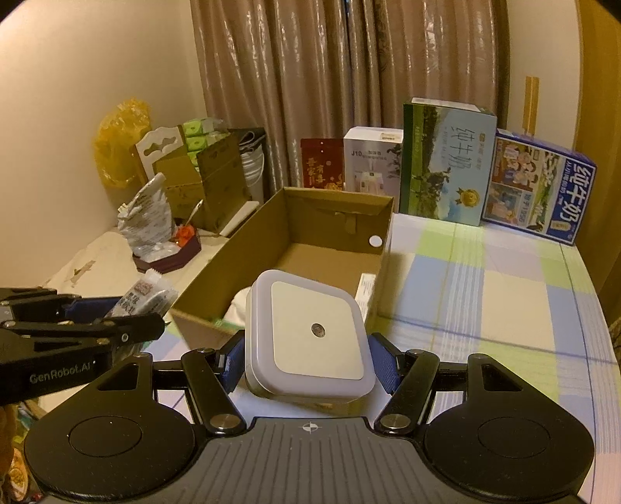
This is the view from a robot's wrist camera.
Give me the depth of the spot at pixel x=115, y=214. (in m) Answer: 1.42 m
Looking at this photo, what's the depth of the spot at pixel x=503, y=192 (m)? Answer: 0.55 m
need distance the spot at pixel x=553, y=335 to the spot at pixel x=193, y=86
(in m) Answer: 2.23 m
